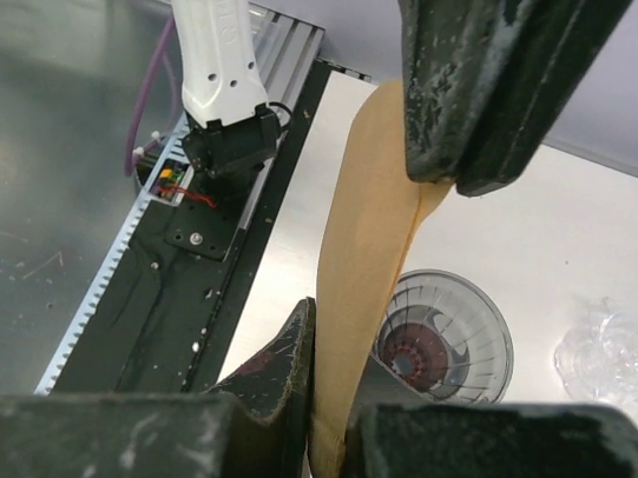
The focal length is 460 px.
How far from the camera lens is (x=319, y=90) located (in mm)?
665

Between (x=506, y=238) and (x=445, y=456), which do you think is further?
(x=506, y=238)

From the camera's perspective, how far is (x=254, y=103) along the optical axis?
1.393 feet

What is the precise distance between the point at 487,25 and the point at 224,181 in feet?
1.579

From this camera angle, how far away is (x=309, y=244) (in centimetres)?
55.4

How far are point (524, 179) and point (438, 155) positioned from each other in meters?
0.655

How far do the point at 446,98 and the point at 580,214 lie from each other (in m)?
0.683

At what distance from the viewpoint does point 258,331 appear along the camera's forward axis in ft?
1.636

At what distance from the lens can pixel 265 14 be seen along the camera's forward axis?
2.307 ft

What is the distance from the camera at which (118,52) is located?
624 millimetres

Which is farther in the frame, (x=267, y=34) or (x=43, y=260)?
(x=267, y=34)

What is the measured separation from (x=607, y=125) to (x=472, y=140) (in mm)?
802

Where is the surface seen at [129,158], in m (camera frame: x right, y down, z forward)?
(-0.223, -0.095, 0.548)

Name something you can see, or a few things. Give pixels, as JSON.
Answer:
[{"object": "filter", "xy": [364, 269]}, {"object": "ribbed clear dripper", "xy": [453, 334]}]

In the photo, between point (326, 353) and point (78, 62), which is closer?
point (326, 353)

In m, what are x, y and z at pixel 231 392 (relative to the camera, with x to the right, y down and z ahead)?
(-0.014, 0.025, 0.076)

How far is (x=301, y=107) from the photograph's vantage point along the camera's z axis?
646mm

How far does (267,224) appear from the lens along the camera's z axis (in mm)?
560
